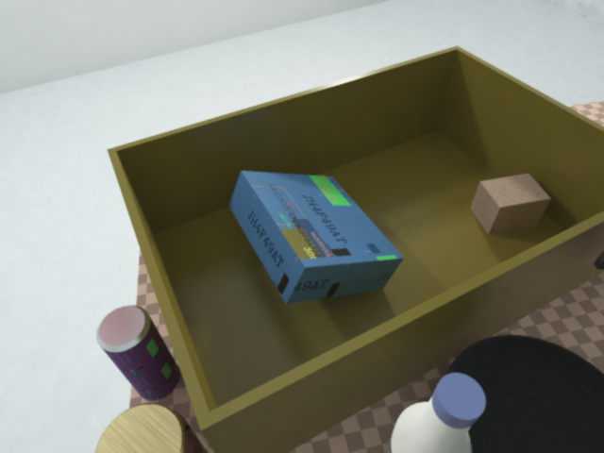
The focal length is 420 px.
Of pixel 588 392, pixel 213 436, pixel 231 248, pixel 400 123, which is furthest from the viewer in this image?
pixel 400 123

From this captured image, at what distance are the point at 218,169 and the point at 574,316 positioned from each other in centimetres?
54.4

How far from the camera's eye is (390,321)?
37.6 cm

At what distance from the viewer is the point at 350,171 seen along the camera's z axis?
775 mm

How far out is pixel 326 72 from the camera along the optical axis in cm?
278.6

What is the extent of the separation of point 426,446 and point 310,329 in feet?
0.867

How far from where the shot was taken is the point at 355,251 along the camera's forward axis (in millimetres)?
532

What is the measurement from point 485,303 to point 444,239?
0.224 m

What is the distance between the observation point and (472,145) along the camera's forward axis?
77.9cm

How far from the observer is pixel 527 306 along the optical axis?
53.2cm

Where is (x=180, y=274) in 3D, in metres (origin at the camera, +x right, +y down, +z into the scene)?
(-0.180, 0.071, 0.627)

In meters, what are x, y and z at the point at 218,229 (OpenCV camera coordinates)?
(-0.136, 0.005, 0.685)

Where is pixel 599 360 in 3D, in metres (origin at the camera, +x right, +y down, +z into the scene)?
(0.367, 0.166, 0.520)

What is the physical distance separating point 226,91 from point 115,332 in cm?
245.6

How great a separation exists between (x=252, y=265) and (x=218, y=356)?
0.483 feet

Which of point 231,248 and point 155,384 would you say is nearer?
point 155,384

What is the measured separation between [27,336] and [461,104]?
1610mm

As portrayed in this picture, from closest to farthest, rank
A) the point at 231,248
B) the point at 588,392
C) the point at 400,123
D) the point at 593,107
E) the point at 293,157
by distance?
1. the point at 588,392
2. the point at 231,248
3. the point at 293,157
4. the point at 400,123
5. the point at 593,107

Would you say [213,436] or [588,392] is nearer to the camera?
[213,436]

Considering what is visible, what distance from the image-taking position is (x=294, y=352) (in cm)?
53.7

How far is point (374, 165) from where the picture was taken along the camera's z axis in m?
0.784

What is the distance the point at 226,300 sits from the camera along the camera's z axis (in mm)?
593

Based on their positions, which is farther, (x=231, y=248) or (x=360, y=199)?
(x=360, y=199)
